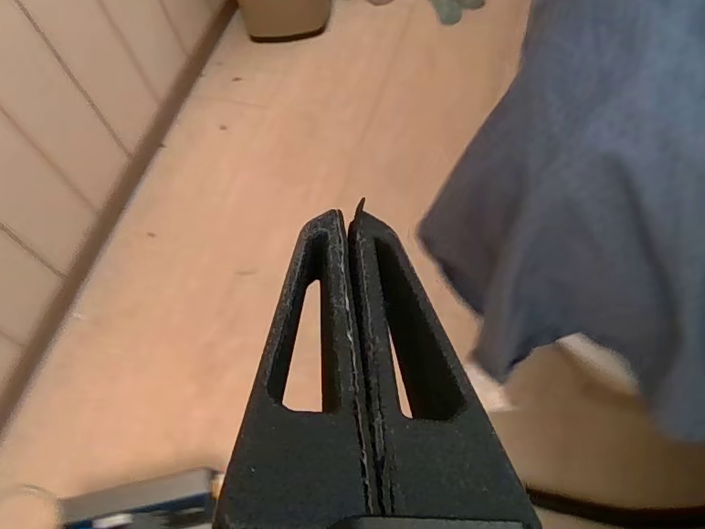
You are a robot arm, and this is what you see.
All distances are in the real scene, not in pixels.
dist point (219, 157) to point (29, 449):
23 inches
nearer of point (13, 452) and point (219, 157):
Point (13, 452)
range to point (636, 113):
12 inches
point (69, 139) camera distance:
35 inches
range to point (29, 449):
35 inches
direct distance point (69, 139)–point (636, 113):
33 inches
point (13, 452) distance from point (104, 500):
9 inches
